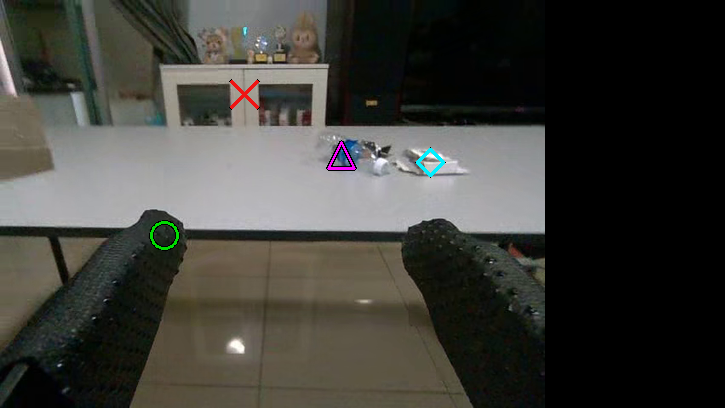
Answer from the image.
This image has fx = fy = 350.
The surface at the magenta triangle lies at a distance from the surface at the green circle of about 55.7 cm.
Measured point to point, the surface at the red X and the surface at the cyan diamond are 97.6 cm apart.
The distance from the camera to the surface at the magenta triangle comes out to 61.8 cm.
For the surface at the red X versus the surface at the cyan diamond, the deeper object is the surface at the red X.
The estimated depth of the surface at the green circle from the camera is 9.1 cm.
